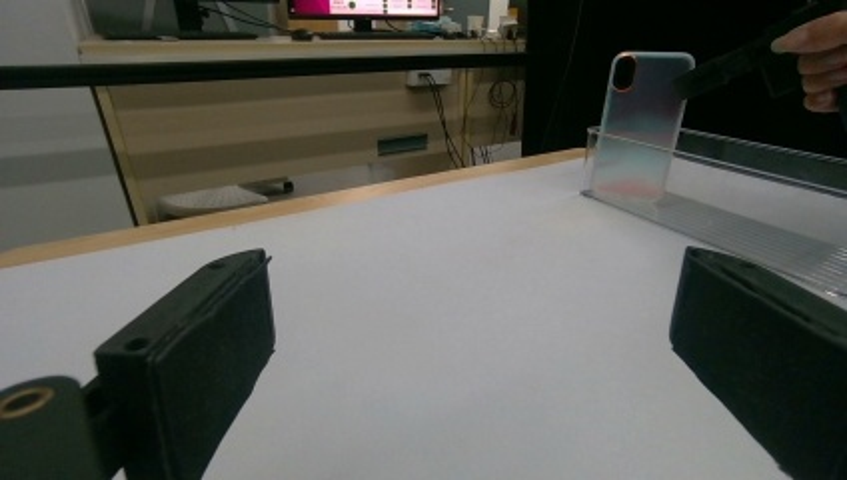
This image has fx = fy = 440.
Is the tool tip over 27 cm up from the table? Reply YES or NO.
NO
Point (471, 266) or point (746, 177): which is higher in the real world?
point (746, 177)
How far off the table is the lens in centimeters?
16.9 cm
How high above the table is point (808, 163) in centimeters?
6.5 cm
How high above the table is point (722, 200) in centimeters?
2.5 cm
